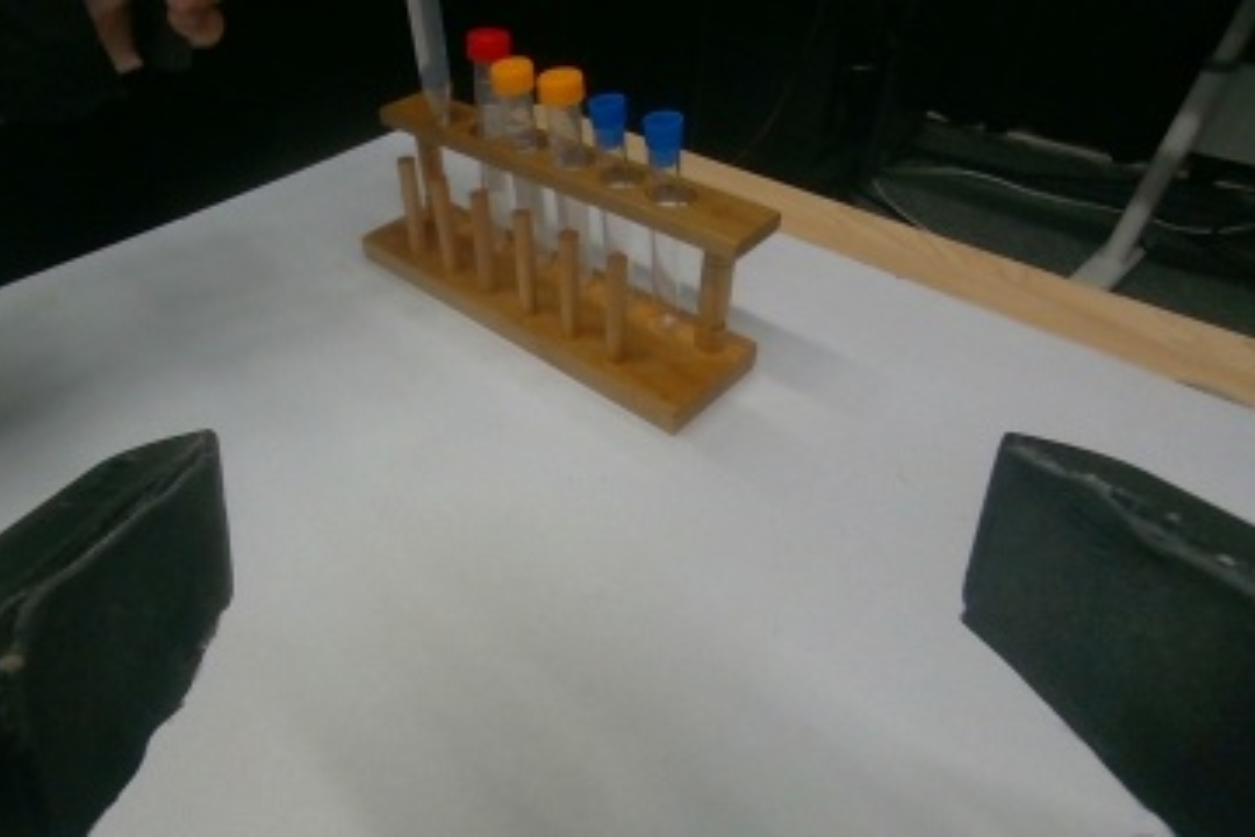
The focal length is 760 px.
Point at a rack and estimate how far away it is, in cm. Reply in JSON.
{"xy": [660, 360], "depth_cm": 36.7}
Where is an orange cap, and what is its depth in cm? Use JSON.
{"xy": [563, 85], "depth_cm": 34.5}
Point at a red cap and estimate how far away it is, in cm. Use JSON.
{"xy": [486, 40], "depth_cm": 37.6}
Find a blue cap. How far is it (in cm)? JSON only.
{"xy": [608, 102], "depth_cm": 33.1}
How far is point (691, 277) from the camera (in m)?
0.44
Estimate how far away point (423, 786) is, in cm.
23.9
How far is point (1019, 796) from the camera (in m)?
0.23
